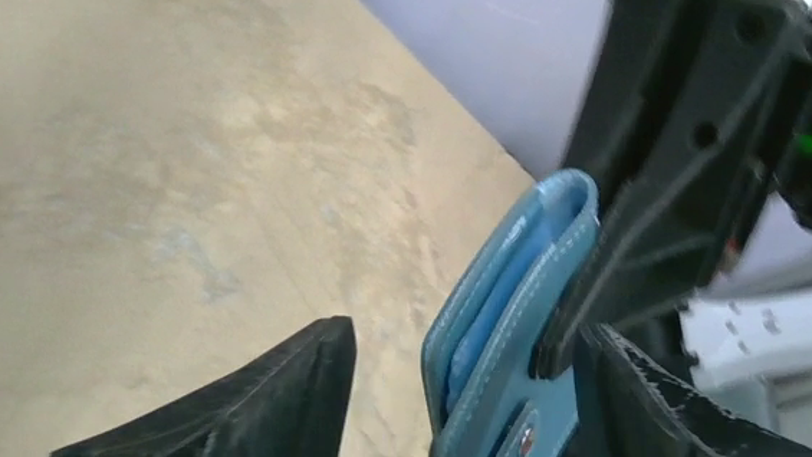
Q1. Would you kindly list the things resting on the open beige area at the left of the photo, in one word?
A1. None

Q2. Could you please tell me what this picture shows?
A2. A blue-grey object with a raised rim is close to the camera, next to black gripper parts, above a worn beige surface.

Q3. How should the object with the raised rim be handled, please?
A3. Gently, with a steady grip.

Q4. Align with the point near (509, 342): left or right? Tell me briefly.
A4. Measured against the claw, the point near (509, 342) lies right.

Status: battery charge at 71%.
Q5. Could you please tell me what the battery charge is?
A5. The battery charge is 71%.

